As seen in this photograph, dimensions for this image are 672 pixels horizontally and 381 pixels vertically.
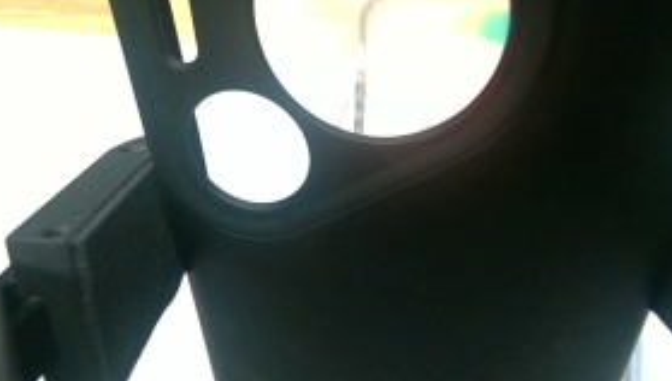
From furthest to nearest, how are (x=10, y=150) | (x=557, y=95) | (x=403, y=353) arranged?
(x=10, y=150), (x=403, y=353), (x=557, y=95)

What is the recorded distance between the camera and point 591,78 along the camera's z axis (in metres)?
0.065

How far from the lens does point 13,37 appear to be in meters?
0.388

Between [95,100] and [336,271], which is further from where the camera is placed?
[95,100]

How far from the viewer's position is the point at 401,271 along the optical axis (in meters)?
0.081

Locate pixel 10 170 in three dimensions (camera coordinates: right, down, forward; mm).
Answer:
(-190, -12, 313)

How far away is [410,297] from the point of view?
0.083 metres

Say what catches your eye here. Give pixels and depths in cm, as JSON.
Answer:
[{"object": "black phone case", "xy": [427, 280], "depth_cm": 8.2}]

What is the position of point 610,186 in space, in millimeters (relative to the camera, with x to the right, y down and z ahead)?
(39, -1, 72)

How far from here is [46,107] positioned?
1.103ft

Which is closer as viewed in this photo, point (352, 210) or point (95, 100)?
point (352, 210)

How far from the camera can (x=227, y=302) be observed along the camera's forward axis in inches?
3.56

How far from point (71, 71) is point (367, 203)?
33.9cm

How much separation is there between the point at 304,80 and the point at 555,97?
0.817 ft

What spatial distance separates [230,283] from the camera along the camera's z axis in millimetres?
88

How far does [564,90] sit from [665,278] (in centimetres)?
3.8

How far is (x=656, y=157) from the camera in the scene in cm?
7.0

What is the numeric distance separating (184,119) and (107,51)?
1.042ft
